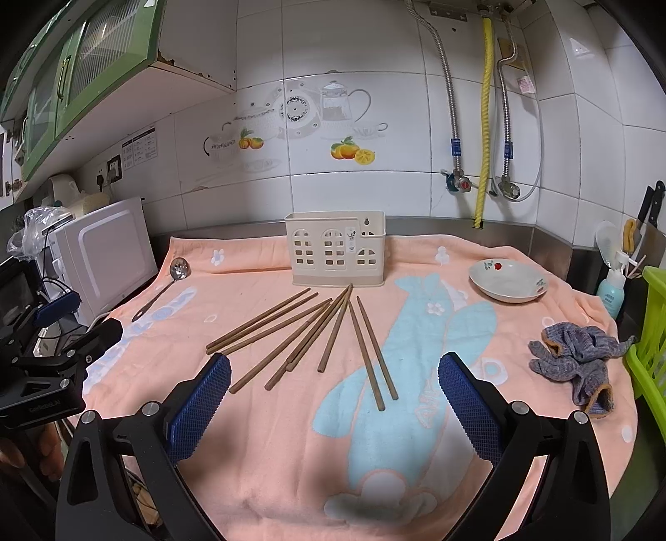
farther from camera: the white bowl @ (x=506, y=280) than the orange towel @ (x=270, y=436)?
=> Yes
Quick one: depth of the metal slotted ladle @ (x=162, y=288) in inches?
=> I'd say 22.3 inches.
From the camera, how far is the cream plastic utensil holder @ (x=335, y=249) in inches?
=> Estimated at 19.2 inches.
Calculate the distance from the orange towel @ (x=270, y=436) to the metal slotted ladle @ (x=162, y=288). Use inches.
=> Best guess: 20.8 inches.
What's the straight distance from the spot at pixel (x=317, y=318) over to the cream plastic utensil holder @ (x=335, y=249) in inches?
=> 5.6 inches or so.
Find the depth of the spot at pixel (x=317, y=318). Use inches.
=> I'd say 16.8 inches.
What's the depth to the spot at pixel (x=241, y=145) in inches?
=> It's roughly 21.1 inches from the lens.
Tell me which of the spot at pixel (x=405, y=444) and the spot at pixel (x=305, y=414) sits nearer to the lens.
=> That's the spot at pixel (x=405, y=444).
